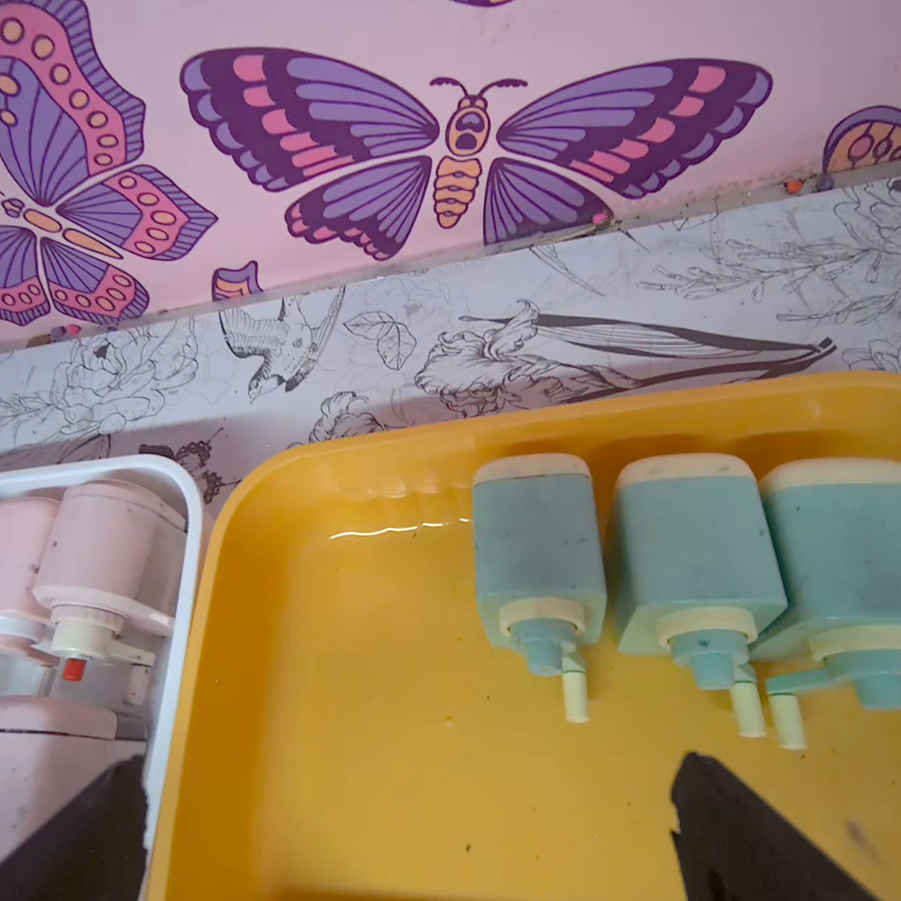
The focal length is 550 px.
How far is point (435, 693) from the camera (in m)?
0.293
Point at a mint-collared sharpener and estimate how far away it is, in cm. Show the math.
Position in the image: (534, 507)
Edges: (476, 592), (605, 585)
Size in the image = √((605 − 476)² + (592 − 585)²) = 129 px
True size ≈ 5.1 cm
Distance from the camera = focal length × true size ÷ size in the image = 550 × 5.1 ÷ 129 = 21.7 cm
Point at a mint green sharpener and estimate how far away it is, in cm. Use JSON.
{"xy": [876, 602], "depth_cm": 19.3}
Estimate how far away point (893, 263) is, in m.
0.342
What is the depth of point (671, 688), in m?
0.267
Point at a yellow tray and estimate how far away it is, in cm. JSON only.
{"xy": [399, 827], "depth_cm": 26.9}
